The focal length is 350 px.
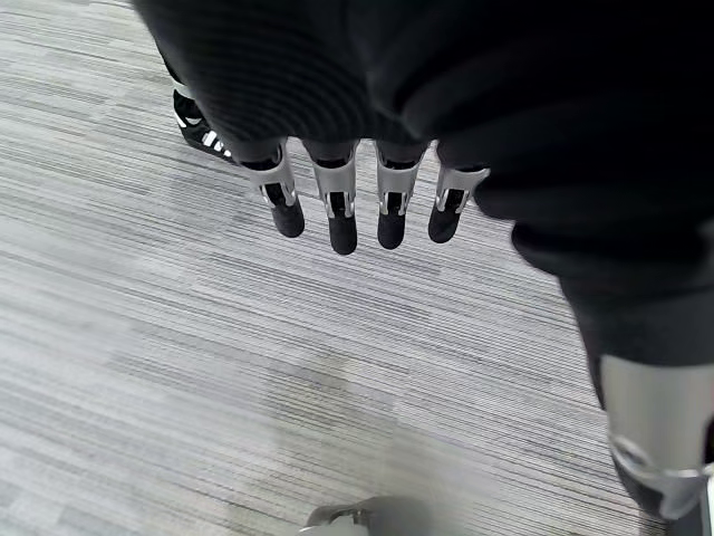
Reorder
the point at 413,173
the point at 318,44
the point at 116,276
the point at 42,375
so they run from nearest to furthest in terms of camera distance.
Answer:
1. the point at 318,44
2. the point at 413,173
3. the point at 42,375
4. the point at 116,276

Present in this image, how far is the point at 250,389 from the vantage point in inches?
22.31

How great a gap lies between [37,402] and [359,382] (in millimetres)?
501

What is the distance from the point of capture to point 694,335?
64 millimetres

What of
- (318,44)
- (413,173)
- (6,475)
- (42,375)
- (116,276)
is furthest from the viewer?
(116,276)

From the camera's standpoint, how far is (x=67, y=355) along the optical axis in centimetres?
57.2

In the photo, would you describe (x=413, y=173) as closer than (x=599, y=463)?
Yes

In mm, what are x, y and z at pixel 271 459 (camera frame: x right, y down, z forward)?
(-140, 257, 525)

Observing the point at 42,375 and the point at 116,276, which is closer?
the point at 42,375

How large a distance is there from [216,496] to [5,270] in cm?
56.6

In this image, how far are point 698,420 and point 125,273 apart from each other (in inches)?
30.13

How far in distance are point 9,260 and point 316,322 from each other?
0.577 meters

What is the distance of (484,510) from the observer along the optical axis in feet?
1.671

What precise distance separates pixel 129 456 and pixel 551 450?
0.641m

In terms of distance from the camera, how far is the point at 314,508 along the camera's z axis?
1.640ft

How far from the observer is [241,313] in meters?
0.622

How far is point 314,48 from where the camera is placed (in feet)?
0.212

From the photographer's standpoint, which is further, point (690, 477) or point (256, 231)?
point (256, 231)

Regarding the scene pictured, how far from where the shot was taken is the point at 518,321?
649 millimetres

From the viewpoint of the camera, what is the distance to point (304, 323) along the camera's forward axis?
62.2 cm

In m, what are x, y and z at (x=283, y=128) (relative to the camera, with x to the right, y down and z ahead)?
(-0.020, -0.039, 0.086)

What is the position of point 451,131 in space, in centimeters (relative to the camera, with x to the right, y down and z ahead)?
(1.6, -3.0, 6.7)

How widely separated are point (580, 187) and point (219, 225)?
727 millimetres
